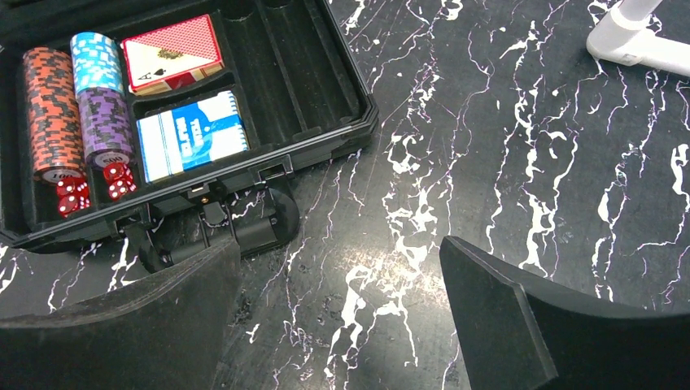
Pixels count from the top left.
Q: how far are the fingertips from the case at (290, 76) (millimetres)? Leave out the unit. 257
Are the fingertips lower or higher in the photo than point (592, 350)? higher
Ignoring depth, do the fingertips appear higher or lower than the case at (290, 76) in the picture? lower
